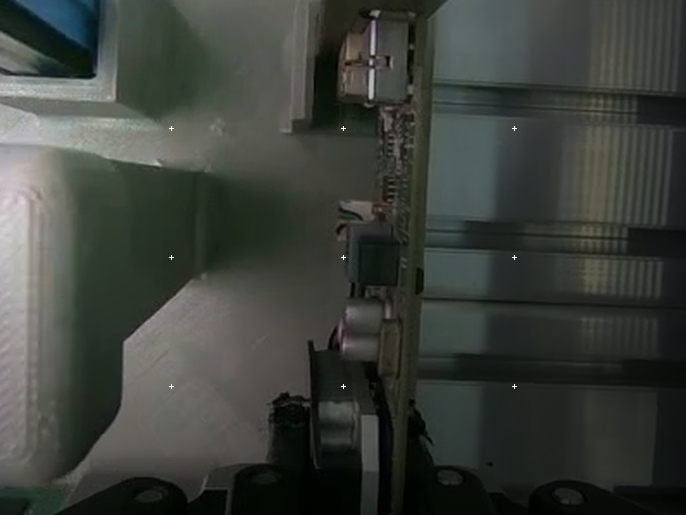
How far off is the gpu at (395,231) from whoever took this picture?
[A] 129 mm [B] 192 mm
[A] 129 mm
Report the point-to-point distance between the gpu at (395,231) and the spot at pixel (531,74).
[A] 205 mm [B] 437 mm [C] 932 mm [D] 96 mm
[D] 96 mm
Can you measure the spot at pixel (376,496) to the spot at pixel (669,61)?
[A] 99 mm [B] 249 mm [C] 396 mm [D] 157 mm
[D] 157 mm
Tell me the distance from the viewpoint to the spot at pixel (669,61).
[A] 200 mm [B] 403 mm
[A] 200 mm
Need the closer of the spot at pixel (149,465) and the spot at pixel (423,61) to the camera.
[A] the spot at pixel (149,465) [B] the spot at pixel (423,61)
[B] the spot at pixel (423,61)
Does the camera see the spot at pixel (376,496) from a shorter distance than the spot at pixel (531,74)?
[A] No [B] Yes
[B] Yes
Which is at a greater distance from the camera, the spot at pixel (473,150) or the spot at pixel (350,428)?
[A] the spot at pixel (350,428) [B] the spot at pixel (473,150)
[B] the spot at pixel (473,150)
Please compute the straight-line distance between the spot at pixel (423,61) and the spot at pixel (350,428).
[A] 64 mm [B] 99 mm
[A] 64 mm
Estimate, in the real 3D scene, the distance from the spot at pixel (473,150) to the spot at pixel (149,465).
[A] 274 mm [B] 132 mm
[B] 132 mm
